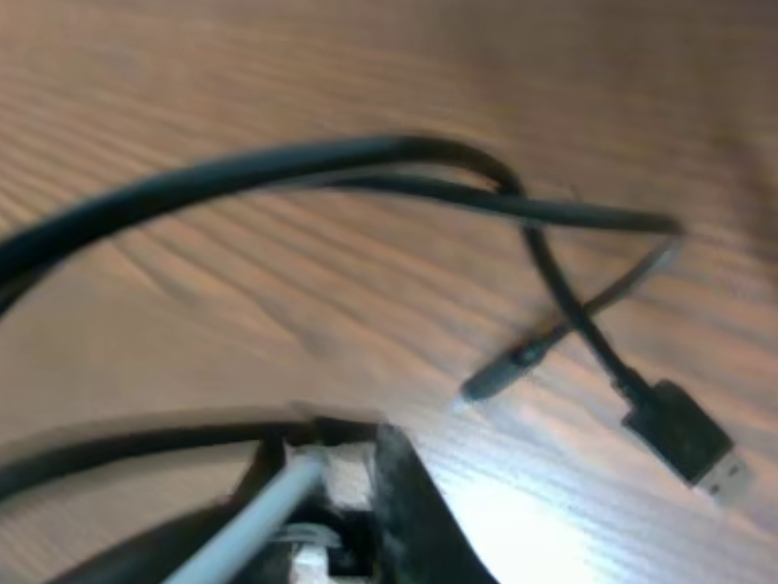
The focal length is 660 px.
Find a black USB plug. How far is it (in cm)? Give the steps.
Pixel: (669, 420)
Endpoints: (667, 461), (710, 418)
Apparent size = √((710 − 667)² + (461 − 418)²) = 61 px
Real size ≈ 2.0 cm
Depth = focal length × real size / apparent size = 660 × 2.0 / 61 = 21.6 cm
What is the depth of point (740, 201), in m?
0.213
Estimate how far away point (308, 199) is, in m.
0.296
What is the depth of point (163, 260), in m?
0.338
